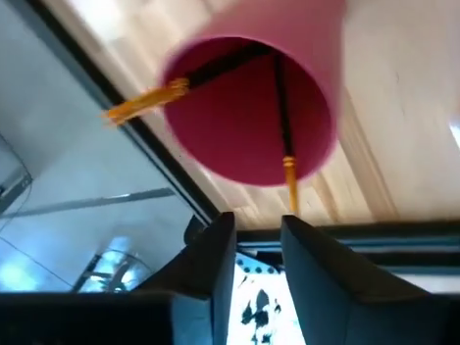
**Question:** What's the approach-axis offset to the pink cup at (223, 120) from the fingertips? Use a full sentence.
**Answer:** Along the gripper's pointing direction, the pink cup at (223, 120) lies ahead of the fingertips by 6.9 centimetres.

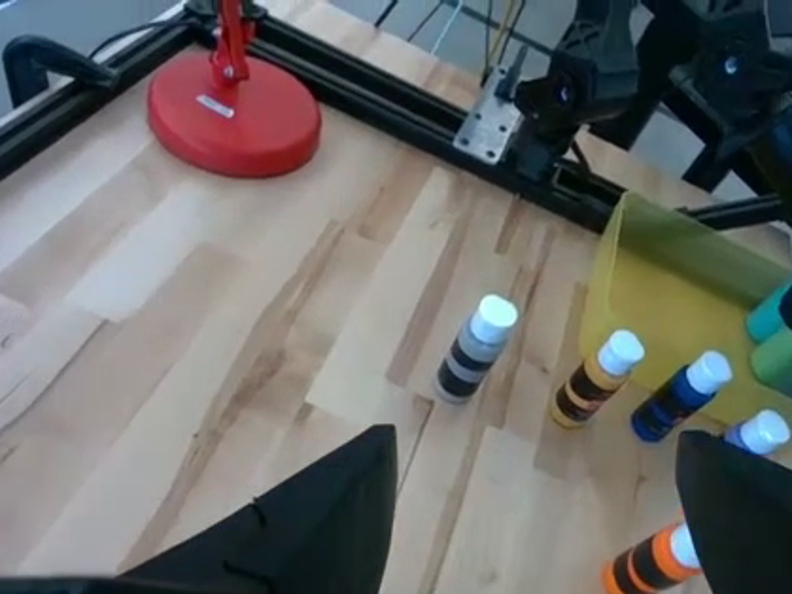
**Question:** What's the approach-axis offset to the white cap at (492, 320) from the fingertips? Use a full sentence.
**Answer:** Along the gripper's pointing direction, the white cap at (492, 320) lies ahead of the fingertips by 29.0 centimetres.

